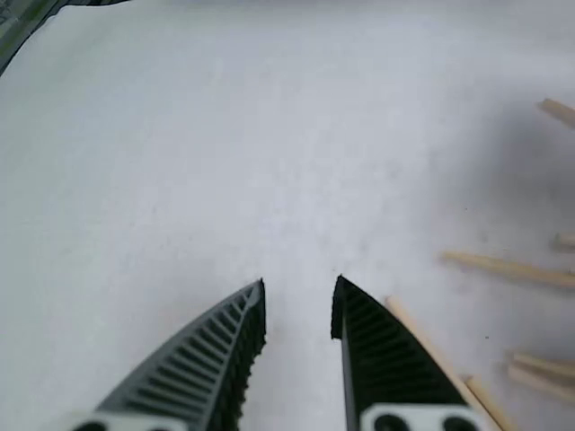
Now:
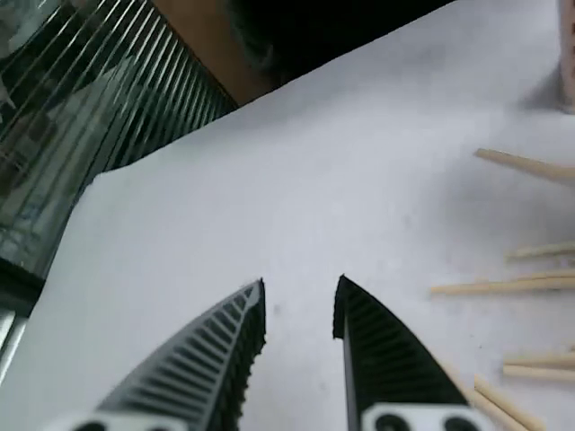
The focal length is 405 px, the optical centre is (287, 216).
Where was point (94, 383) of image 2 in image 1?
[9, 250]
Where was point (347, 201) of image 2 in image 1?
[364, 120]
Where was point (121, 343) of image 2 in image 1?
[50, 212]
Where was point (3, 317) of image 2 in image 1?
out of view
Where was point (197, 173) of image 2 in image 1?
[185, 36]
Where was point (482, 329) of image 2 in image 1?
[492, 316]
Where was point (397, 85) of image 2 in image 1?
out of view
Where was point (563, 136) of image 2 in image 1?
out of view
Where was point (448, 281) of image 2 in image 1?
[465, 248]
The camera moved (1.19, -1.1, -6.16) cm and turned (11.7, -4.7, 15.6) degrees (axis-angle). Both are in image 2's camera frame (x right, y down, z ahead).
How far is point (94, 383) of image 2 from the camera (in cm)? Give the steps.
Match in image 1: (9, 250)
Lens distortion: small
With the camera's turn undone = (9, 250) rotated by (-11.7, 4.7, -15.6) degrees = (71, 402)
Disparity in x = 71 − 94 = -23 px
Pixels from centre = 71 − 287 = -216 px
Depth = (focal length × move right − pixels from centre × move ahead) ÷ disparity = (405 × 1.19 − (-216) × (-6.16)) ÷ (-23) = (481.95 − 1330.56) ÷ (-23) = -848.61 ÷ (-23) = 36.9 cm
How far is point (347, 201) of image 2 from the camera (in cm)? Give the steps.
Match in image 1: (364, 120)
Lens distortion: small
With the camera's turn undone = (364, 120) rotated by (-11.7, 4.7, -15.6) degrees = (378, 181)
Disparity in x = 378 − 347 = 31 px
Pixels from centre = 378 − 287 = 91 px
Depth = (focal length × move right − pixels from centre × move ahead) ÷ disparity = (405 × 1.19 − 91 × (-6.16)) ÷ 31 = (481.95 − (-560.56)) ÷ 31 = 1042.51 ÷ 31 = 33.6 cm
